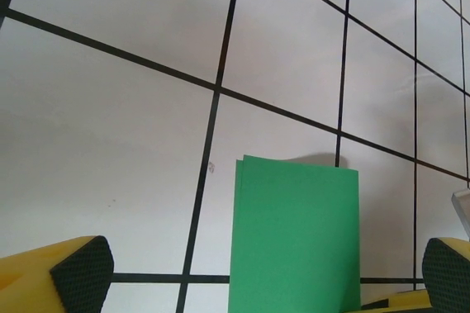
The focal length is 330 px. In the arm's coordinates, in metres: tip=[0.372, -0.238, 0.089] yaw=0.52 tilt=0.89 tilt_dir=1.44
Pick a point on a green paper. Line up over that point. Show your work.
Green paper: pixel (294, 277)
Going straight down, the gripper lands at: (166, 231)
Offset right in the picture ~ 0.081 m
Offset up in the picture ~ -0.030 m
Picture right, in the arm's axes = (cos(yaw), sin(yaw)) = (cos(0.52), sin(0.52)) = (0.868, 0.497)
Picture up, in the arm's axes = (-sin(yaw), cos(yaw)) = (-0.497, 0.868)
Move = offset right * picture right + offset up * picture up = 0.081 * (0.868, 0.497) + (-0.030) * (-0.497, 0.868) = (0.085, 0.014) m
Target = tip + move = (0.372, -0.238) + (0.085, 0.014) = (0.457, -0.224) m
Distance to move = sqrt(0.085**2 + 0.014**2) = 0.086 m
Lined up before the move (within 0.02 m)? 0.086 >= 0.02, so no
